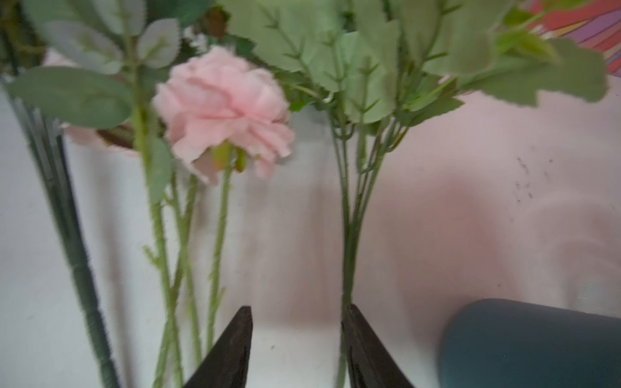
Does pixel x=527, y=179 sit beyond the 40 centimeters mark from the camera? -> no
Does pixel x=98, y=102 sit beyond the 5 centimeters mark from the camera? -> yes
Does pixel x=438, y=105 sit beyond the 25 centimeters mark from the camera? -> no
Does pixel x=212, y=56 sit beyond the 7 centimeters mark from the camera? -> yes
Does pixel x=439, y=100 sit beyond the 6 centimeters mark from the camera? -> yes
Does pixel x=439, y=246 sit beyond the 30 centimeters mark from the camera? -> no
